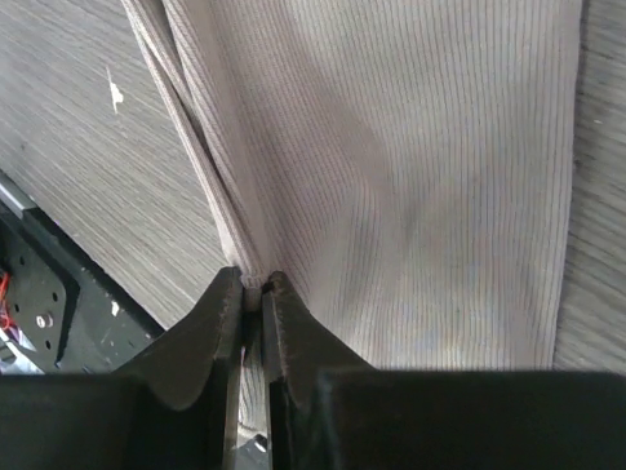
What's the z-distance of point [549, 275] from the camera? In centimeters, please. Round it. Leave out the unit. 17
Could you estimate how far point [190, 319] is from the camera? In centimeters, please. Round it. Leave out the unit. 10
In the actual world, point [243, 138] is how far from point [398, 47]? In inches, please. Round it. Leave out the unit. 2
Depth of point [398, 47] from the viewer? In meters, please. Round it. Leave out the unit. 0.17
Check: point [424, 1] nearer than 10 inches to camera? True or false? True.
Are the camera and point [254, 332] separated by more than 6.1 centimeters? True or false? True.
